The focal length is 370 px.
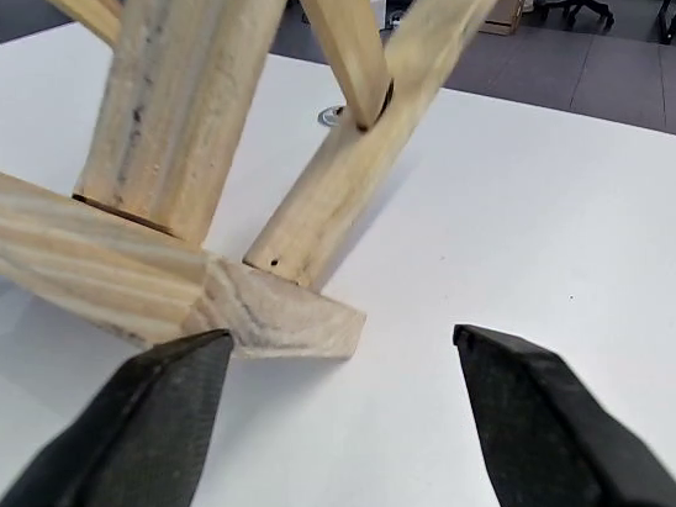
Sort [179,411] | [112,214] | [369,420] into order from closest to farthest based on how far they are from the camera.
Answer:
[179,411] → [112,214] → [369,420]

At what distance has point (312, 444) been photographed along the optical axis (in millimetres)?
171

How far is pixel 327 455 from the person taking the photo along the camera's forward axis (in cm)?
16.8

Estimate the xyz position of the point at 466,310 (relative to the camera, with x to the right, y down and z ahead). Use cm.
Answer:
(7.5, 3.3, 21.3)

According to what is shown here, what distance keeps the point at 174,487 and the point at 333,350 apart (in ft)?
0.38

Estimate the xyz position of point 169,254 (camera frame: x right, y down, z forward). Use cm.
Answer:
(-4.4, 0.1, 10.0)

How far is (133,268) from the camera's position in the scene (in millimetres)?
103

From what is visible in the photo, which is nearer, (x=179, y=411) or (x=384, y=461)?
(x=179, y=411)

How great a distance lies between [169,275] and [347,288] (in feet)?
0.48

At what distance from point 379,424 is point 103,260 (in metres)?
0.14

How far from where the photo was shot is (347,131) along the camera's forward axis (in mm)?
205

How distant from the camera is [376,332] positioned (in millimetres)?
210

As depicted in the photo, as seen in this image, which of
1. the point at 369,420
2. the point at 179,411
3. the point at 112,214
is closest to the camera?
the point at 179,411

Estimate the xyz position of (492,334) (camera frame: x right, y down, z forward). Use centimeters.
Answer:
(3.7, 2.0, 8.7)

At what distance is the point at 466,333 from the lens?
95mm

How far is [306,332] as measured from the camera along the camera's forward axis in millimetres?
147

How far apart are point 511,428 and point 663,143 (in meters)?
0.37

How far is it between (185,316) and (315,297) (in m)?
0.06

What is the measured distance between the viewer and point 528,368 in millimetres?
66

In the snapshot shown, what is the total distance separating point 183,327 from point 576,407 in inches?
3.37

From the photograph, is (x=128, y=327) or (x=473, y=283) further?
(x=473, y=283)

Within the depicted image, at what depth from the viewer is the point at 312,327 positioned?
15.0 cm
